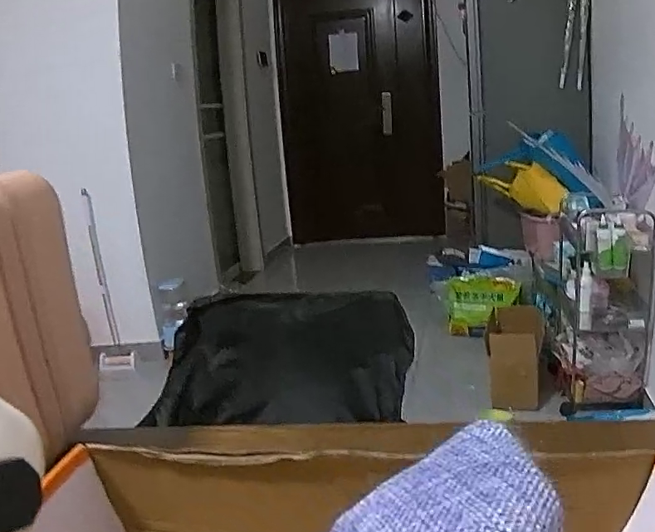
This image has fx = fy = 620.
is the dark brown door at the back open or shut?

it's shut

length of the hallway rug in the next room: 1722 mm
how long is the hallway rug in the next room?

the hallway rug in the next room is 1722 mm long.

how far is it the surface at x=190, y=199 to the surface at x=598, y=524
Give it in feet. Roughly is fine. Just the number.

10

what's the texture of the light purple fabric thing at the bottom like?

it has a bumpy, knitted-looking texture.

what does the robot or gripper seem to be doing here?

it seems to be moving a light purple knitted item into or out of a cardboard box.

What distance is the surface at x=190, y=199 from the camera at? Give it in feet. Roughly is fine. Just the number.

11

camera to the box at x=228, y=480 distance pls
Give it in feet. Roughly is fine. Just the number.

1

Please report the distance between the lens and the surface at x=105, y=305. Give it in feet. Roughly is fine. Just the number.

9

